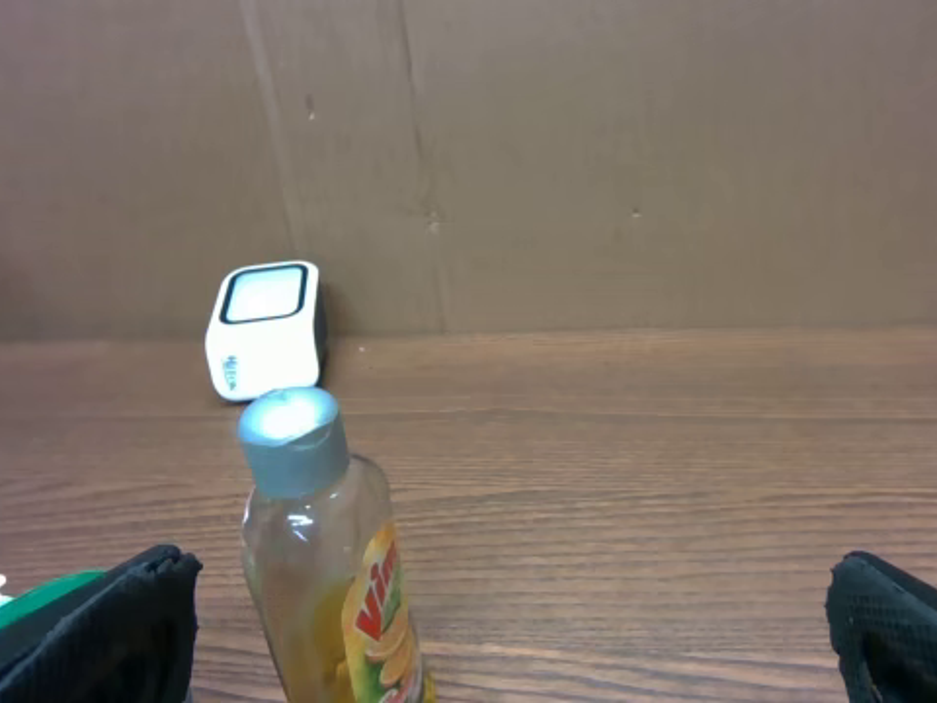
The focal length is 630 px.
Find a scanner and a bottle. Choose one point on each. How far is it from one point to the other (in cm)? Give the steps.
Scanner: at (268, 327), depth: about 53.4 cm
Bottle: at (330, 567), depth: about 20.4 cm
Offset across the image: about 17.9 cm
Depth offset = 53.4 - 20.4 = 33.0 cm
Total distance = sqrt(offset across the image^2 + depth offset^2) = sqrt(17.9^2 + 33.0^2) = 37.5 cm
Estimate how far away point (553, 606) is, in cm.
32.4
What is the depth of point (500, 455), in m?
0.451
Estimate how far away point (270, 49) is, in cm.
55.9
